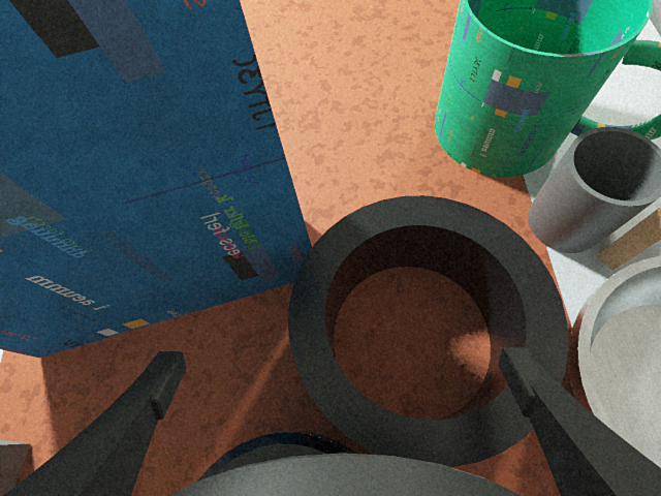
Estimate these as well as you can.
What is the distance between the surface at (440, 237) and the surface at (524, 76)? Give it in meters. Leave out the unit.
0.075
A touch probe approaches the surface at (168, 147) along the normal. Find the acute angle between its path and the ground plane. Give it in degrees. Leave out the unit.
0
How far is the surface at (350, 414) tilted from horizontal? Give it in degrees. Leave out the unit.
0
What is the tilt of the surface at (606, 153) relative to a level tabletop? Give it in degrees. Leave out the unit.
89
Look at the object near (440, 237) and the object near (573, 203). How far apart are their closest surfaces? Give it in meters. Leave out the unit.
0.034
